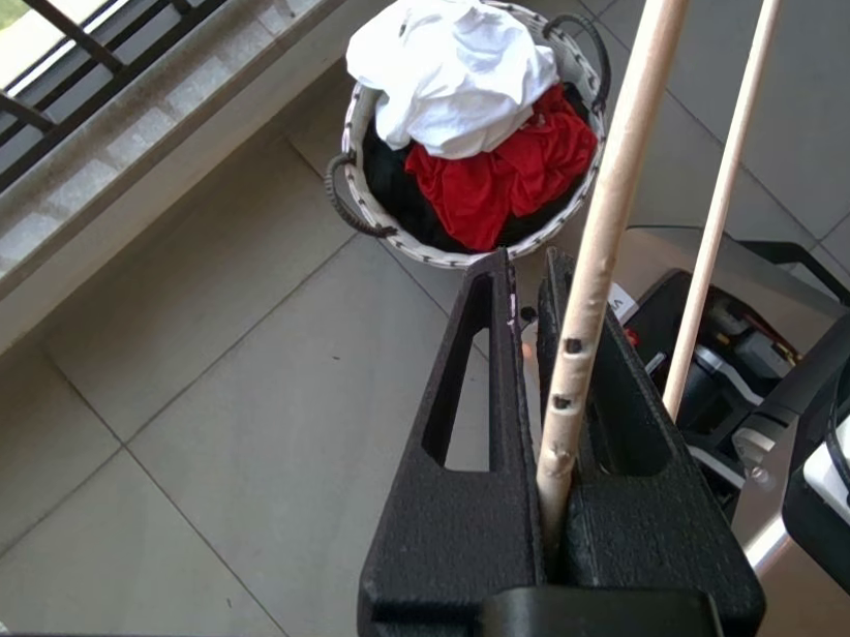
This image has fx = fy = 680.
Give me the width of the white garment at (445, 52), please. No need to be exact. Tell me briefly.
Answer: About 9 inches across.
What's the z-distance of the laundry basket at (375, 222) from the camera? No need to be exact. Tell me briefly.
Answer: Approximately 37 inches.
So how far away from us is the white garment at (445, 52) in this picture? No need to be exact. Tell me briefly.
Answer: 33 inches from the camera.
